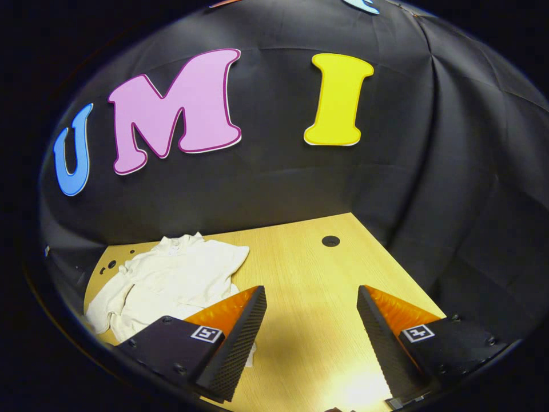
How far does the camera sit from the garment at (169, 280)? It's roughly 43.7 cm from the lens.
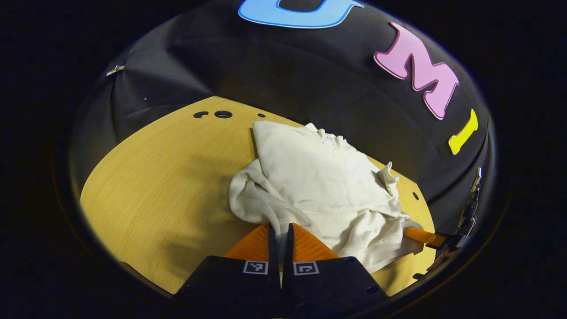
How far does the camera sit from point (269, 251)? It's roughly 8.2 cm from the lens.
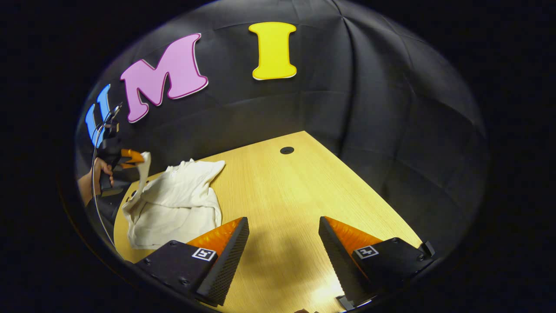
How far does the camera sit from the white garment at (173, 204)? It's roughly 35.8 cm from the lens.
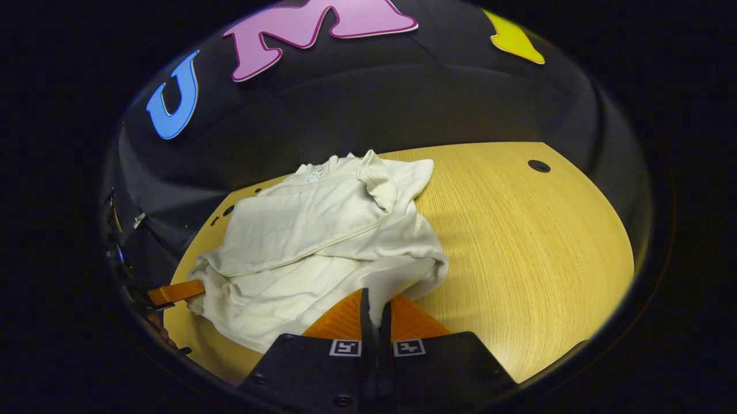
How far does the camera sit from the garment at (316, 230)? It's roughly 29.6 cm from the lens.
